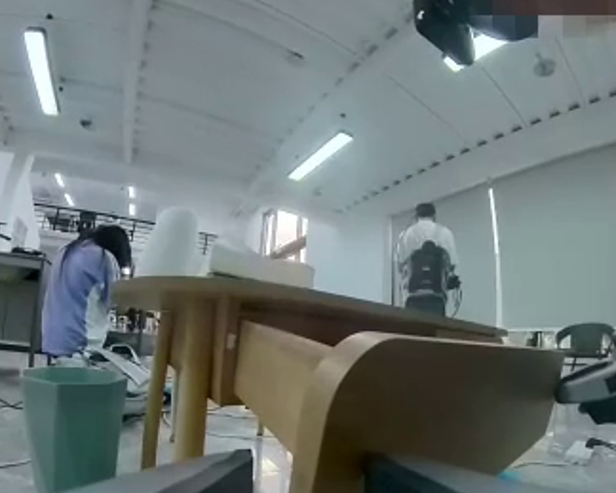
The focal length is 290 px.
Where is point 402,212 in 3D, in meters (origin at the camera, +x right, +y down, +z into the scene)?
(1.529, -0.592, 4.673)

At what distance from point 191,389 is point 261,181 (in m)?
4.497

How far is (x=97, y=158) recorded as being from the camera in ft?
12.020

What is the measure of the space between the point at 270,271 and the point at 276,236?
760.3cm

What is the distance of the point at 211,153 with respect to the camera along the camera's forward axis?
163.53 inches

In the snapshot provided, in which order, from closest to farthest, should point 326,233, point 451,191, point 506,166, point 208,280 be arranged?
point 208,280
point 506,166
point 451,191
point 326,233

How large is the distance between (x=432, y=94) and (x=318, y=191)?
262.8 centimetres

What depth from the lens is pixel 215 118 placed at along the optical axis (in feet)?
11.417

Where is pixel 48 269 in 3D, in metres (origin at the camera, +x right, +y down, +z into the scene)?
(-3.523, 0.126, 3.148)

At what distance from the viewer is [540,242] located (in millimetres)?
2869

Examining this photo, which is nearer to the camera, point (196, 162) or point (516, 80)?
point (516, 80)

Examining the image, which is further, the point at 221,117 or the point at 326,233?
the point at 326,233

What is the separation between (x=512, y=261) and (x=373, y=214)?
2.520 m

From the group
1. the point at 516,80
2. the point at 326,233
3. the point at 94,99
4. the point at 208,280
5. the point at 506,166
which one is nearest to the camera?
the point at 208,280

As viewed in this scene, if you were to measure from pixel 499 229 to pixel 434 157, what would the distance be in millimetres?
1334

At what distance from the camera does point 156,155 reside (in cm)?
414.0

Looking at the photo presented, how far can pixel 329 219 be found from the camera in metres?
5.768

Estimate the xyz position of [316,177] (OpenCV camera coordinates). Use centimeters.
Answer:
(13.7, -111.5, 473.5)

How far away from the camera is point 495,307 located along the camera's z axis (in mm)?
3109

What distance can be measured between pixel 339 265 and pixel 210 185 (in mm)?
2760

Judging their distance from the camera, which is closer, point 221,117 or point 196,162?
point 221,117

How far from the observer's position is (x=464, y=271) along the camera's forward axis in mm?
3586

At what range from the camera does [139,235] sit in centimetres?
873.0
